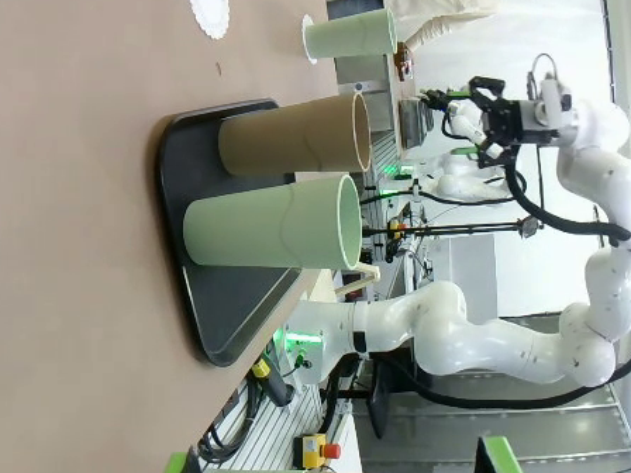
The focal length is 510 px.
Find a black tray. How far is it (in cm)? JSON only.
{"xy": [230, 300], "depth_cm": 59.8}
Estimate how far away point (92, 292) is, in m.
0.347
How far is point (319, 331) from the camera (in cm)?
105.9
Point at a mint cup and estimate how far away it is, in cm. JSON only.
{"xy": [304, 223], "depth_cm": 41.6}
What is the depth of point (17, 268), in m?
0.275
